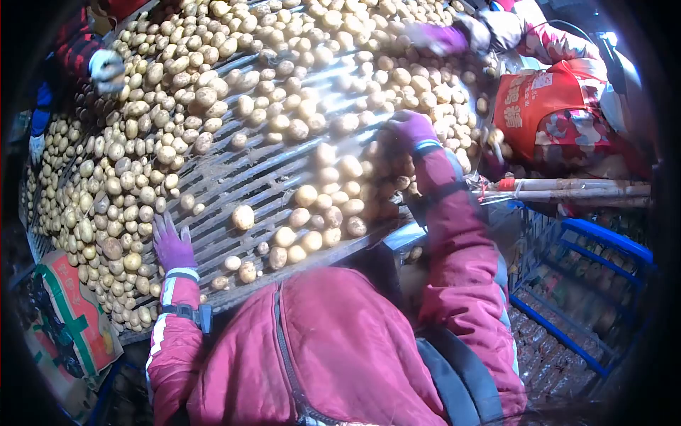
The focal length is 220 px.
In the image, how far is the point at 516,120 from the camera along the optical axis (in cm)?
41.0

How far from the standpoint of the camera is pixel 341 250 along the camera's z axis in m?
0.49

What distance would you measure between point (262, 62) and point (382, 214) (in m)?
0.46

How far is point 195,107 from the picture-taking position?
0.37 m

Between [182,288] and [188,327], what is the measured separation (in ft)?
0.29

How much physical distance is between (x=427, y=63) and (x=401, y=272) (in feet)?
1.99

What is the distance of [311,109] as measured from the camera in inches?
17.26

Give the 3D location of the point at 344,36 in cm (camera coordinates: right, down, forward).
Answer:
(2.3, -44.1, 40.1)

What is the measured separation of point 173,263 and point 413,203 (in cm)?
54.0

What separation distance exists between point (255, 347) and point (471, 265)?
289 millimetres

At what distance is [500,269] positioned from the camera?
25.0cm

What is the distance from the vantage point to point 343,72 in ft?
1.43

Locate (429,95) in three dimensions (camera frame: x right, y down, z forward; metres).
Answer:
(0.239, -0.303, 0.455)

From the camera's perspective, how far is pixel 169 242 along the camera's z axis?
0.40 meters

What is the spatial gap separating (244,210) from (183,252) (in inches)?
7.29

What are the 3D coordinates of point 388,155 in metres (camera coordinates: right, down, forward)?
(0.125, -0.140, 0.486)

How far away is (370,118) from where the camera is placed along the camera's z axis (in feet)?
1.56

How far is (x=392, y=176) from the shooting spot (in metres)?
0.51
